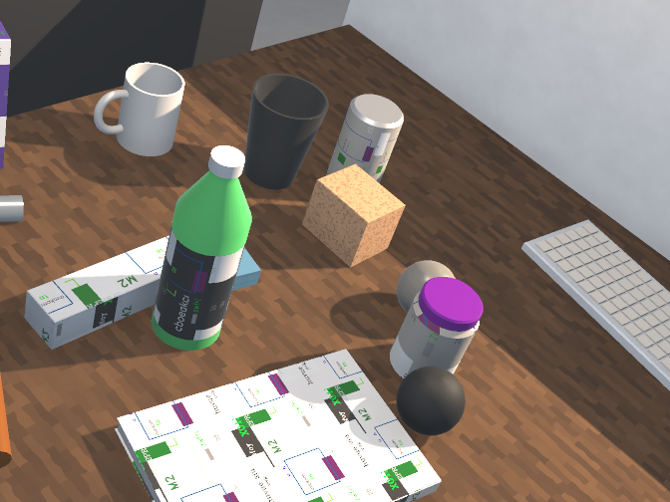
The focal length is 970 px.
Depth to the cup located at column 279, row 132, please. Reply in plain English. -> Relative to the camera, the cup located at column 279, row 132 sits at a depth of 110.1 cm.
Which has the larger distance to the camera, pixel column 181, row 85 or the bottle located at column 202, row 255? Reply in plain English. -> As for pixel column 181, row 85 and the bottle located at column 202, row 255, the farther away is pixel column 181, row 85.
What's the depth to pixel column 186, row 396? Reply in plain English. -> Judging by eye, pixel column 186, row 396 is 88.4 cm from the camera.
